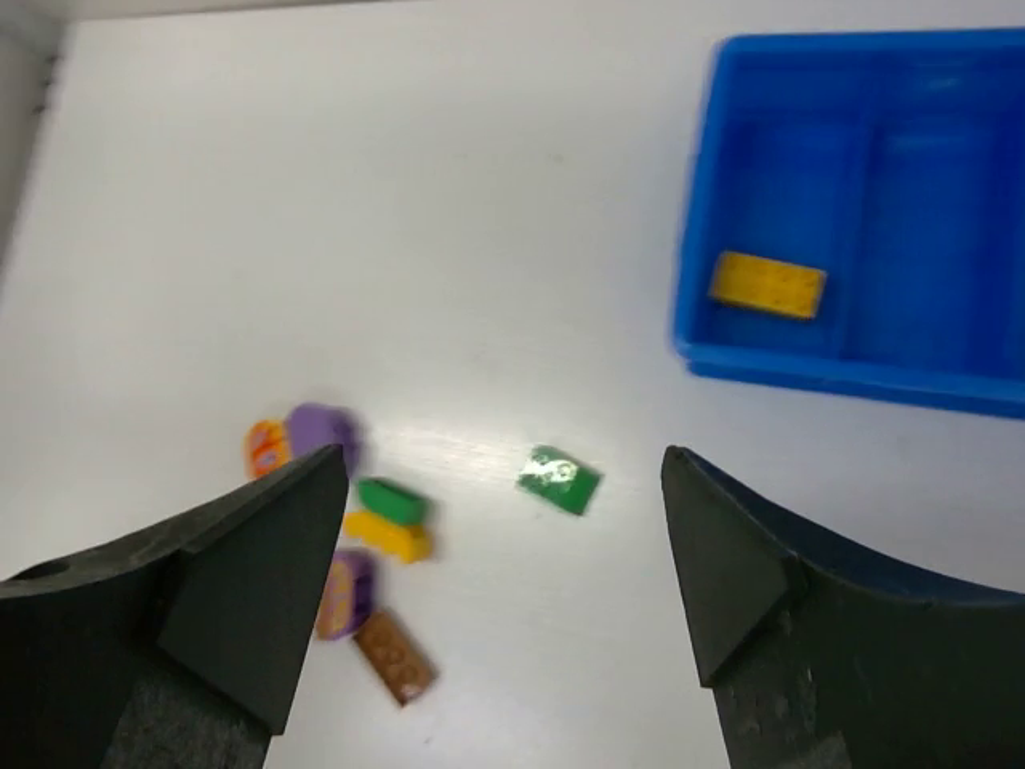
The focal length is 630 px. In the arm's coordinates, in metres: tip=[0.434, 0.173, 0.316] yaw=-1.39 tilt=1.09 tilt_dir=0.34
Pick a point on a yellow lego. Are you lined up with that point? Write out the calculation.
Yellow lego: at (745, 281)
Going straight down, the gripper lands at: (653, 489)
Error right in the image ≈ 0.068 m
Error up in the image ≈ 0.131 m
Image right, in the arm's axes = (cos(yaw), sin(yaw)) = (cos(-1.39), sin(-1.39)) = (0.180, -0.984)
Image up, in the arm's axes = (-sin(yaw), cos(yaw)) = (0.984, 0.180)
Move = error right * image right + error up * image up = 0.068 * (0.180, -0.984) + 0.131 * (0.984, 0.180) = (0.141, -0.043) m
Goal = tip + move = (0.434, 0.173) + (0.141, -0.043) = (0.575, 0.130) m
Distance to move = sqrt(0.141^2 + (-0.043)^2) = 0.147 m
Lined up (within 0.02 m)? 0.147 >= 0.02, so no
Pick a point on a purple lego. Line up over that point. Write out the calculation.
Purple lego: at (314, 425)
Going straight down, the gripper lands at: (653, 489)
Error right in the image ≈ -0.245 m
Error up in the image ≈ 0.048 m
Image right, in the arm's axes = (cos(yaw), sin(yaw)) = (cos(-1.39), sin(-1.39)) = (0.180, -0.984)
Image up, in the arm's axes = (-sin(yaw), cos(yaw)) = (0.984, 0.180)
Move = error right * image right + error up * image up = -0.245 * (0.180, -0.984) + 0.048 * (0.984, 0.180) = (0.003, 0.250) m
Goal = tip + move = (0.434, 0.173) + (0.003, 0.250) = (0.437, 0.423) m
Distance to move = sqrt(0.003^2 + 0.250^2) = 0.250 m
Lined up before moving (within 0.02 m)? 0.250 >= 0.02, so no
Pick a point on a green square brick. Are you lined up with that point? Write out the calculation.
Green square brick: at (553, 476)
Going straight down, the gripper lands at: (653, 489)
Error right in the image ≈ -0.064 m
Error up in the image ≈ 0.009 m
Image right, in the arm's axes = (cos(yaw), sin(yaw)) = (cos(-1.39), sin(-1.39)) = (0.180, -0.984)
Image up, in the arm's axes = (-sin(yaw), cos(yaw)) = (0.984, 0.180)
Move = error right * image right + error up * image up = -0.064 * (0.180, -0.984) + 0.009 * (0.984, 0.180) = (-0.003, 0.065) m
Goal = tip + move = (0.434, 0.173) + (-0.003, 0.065) = (0.431, 0.238) m
Distance to move = sqrt((-0.003)^2 + 0.065^2) = 0.065 m
Lined up (within 0.02 m)? 0.065 >= 0.02, so no
